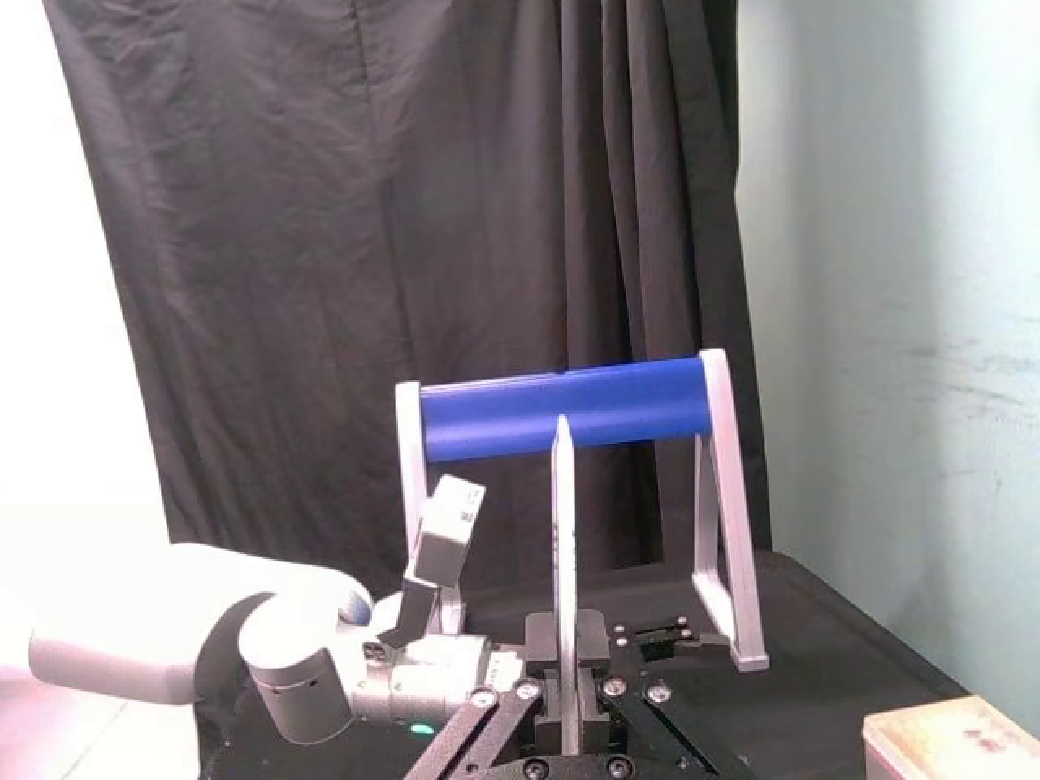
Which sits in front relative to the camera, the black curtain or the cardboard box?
the cardboard box

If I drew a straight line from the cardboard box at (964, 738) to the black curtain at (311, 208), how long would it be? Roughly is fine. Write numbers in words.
one hundred twenty-nine centimetres

